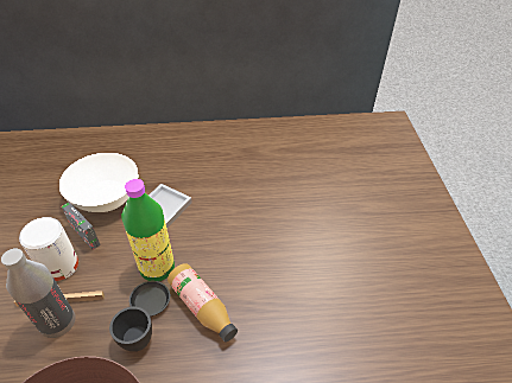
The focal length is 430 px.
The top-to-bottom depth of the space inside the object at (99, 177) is 5 cm.
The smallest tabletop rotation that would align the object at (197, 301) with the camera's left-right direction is 50°.
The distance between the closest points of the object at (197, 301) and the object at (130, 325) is 7 cm.
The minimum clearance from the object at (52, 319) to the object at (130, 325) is 9 cm.
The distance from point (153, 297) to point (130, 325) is 7 cm.
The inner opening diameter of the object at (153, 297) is 7 cm.
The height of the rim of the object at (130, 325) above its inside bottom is 5 cm.
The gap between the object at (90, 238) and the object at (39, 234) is 3 cm.
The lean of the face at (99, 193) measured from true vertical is 90°.
